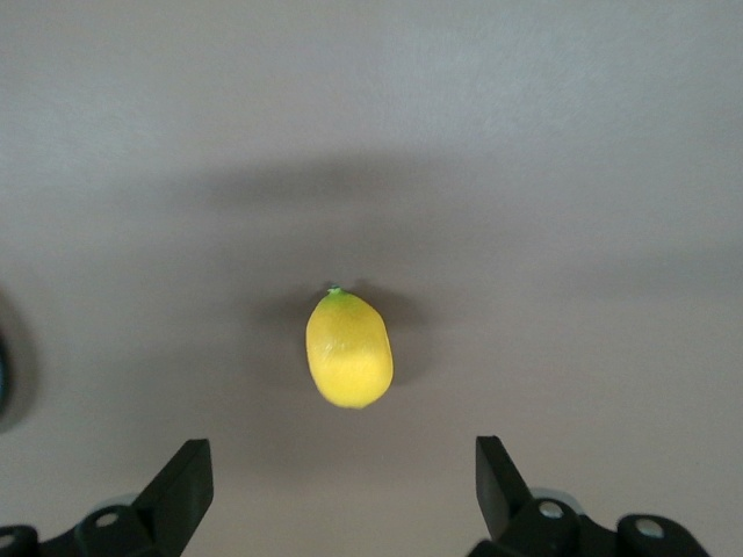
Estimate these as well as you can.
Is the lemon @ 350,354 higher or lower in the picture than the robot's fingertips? higher
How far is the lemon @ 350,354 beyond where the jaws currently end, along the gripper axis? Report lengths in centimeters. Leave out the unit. 15.4
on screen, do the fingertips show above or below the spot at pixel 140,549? above
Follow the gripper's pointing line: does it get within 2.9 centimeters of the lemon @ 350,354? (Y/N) Y
